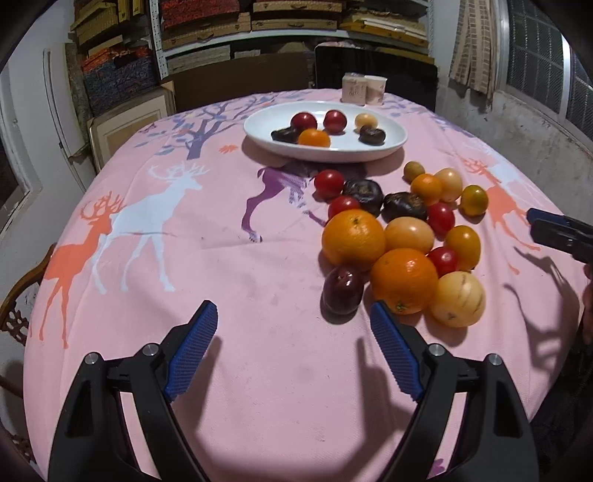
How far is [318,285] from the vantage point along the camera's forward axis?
0.16 m

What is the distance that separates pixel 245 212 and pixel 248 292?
0.09m

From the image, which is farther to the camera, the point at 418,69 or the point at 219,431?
the point at 418,69

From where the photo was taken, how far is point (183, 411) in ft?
0.31

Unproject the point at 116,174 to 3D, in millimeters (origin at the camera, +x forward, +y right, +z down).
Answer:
(302, -314, -124)

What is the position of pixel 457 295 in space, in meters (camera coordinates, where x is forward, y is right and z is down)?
(0.110, 0.100, 0.031)

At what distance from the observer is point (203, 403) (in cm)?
10.0

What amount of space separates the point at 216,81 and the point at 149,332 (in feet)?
4.63

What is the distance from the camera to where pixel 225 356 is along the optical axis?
4.88 inches

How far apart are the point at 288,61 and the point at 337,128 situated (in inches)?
46.42

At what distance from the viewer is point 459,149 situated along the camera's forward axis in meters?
0.34

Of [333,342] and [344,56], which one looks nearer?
[333,342]

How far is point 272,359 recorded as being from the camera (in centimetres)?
12.6

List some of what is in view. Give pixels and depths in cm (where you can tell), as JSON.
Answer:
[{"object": "white dish", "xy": [398, 137]}, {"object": "dark plum", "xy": [343, 291], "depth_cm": 13.5}, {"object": "orange", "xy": [404, 280], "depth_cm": 11.9}]

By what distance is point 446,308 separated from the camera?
0.12m

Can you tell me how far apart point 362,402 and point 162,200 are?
27.8 cm

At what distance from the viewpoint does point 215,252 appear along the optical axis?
18.6cm
